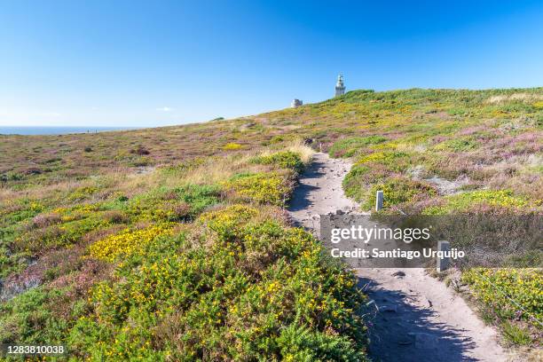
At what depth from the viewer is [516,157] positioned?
14188 millimetres

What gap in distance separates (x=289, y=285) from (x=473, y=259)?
4.74m

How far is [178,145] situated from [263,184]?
98.0 feet

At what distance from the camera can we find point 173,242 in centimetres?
736

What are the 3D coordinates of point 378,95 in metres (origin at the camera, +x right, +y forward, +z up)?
(24.24, 66.44, 19.41)

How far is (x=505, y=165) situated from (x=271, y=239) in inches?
496

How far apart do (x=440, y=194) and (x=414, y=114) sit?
3502 cm

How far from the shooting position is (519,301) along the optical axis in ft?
17.6

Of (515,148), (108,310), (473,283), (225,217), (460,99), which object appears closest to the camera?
(108,310)

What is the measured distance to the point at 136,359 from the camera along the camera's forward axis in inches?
159

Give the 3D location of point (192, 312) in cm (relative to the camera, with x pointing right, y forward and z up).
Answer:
(-126, 466, -210)

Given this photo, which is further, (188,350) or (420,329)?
(420,329)

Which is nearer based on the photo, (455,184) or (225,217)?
(225,217)

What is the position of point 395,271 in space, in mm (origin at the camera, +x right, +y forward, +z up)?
(3185, 7539, -2340)

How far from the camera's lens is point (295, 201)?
13258 mm

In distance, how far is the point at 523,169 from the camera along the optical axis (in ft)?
40.1

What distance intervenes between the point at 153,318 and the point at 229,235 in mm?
2602

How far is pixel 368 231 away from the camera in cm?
970

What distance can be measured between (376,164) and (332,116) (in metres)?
40.7

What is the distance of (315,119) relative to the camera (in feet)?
178

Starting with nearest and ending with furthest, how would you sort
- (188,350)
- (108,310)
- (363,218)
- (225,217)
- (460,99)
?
1. (188,350)
2. (108,310)
3. (225,217)
4. (363,218)
5. (460,99)

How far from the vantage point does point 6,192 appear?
1736cm

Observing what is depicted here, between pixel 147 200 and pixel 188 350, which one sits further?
pixel 147 200
